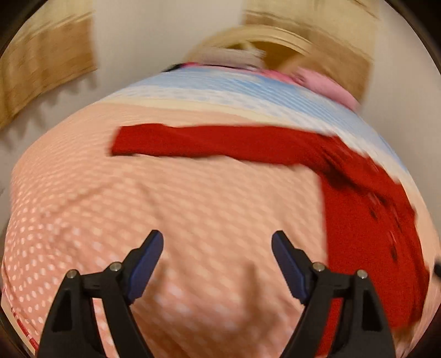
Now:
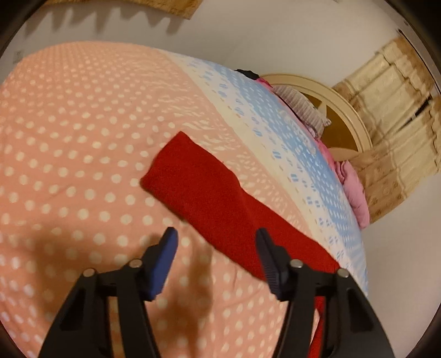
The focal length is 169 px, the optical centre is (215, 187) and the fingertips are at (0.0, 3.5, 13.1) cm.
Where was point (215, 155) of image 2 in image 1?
[145, 123]
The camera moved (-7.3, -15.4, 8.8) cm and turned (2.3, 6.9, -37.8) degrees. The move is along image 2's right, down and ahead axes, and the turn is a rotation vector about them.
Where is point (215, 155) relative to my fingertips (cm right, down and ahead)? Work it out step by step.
Same point in image 1: (145, 123)
Lens distortion: too large to triangulate
Estimated depth ≈ 23.2 cm
Right of the camera ≈ 0.0 cm
Down from the camera ≈ -4.6 cm
From the fingertips = (right, down, depth) - fingertips = (0.0, -4.6, 23.2) - (0.0, 3.5, 13.1) = (0.0, -8.1, 10.1) cm
Between the fingers? no
